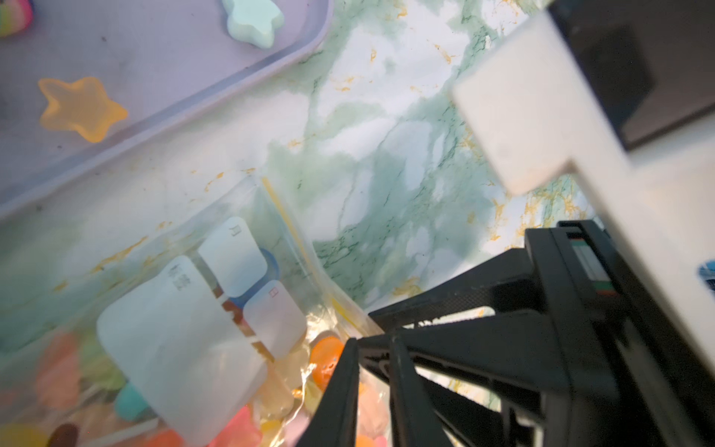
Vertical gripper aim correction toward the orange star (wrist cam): up
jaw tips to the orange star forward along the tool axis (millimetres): 29
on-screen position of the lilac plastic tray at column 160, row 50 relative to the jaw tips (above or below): above
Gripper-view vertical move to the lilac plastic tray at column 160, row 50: up
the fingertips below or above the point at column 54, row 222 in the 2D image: below
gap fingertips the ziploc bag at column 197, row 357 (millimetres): 61
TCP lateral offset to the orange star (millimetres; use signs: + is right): -99
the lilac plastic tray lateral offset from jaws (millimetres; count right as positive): -84
